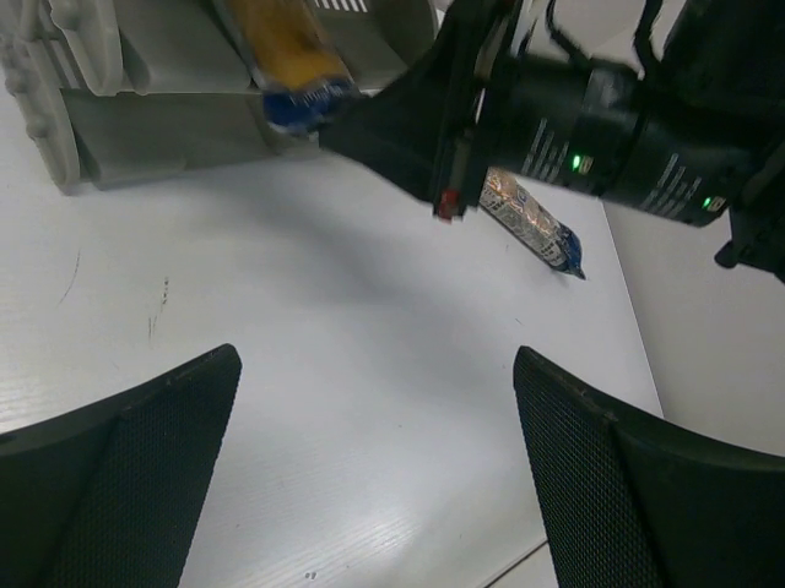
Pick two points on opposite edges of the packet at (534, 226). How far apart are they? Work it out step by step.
True size ≈ 5.6 cm
Edge pixels: (521, 241), (549, 212)
Size in pixels = √((549 - 521)² + (241 - 212)²) = 40 px
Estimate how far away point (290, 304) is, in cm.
38.6
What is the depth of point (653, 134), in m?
0.202
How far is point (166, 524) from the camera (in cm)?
10.6
